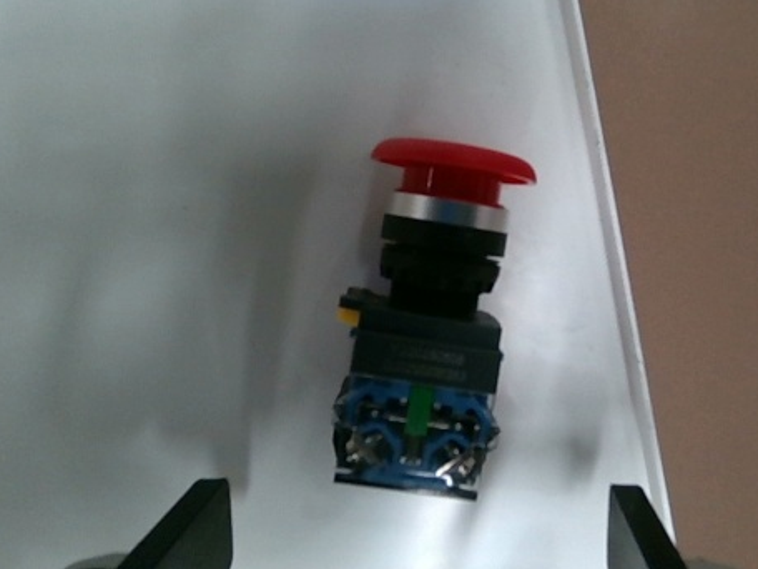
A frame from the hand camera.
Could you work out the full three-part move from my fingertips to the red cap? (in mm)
Right 6 millimeters, up 83 millimeters, back 10 millimeters.
